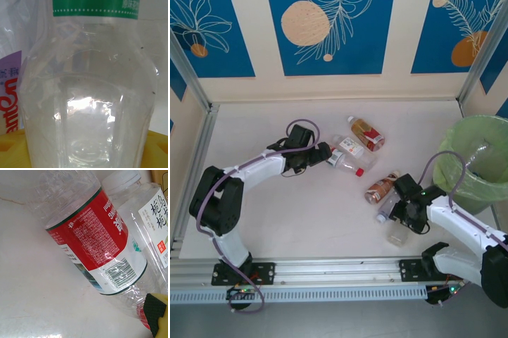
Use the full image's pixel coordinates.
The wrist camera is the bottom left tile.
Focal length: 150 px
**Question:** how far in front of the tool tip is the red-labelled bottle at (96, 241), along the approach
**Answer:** 4.6 centimetres.

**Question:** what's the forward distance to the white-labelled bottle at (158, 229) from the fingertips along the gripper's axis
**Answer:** 9.4 centimetres or so.

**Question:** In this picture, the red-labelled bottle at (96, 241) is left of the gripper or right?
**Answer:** Hmm, right.

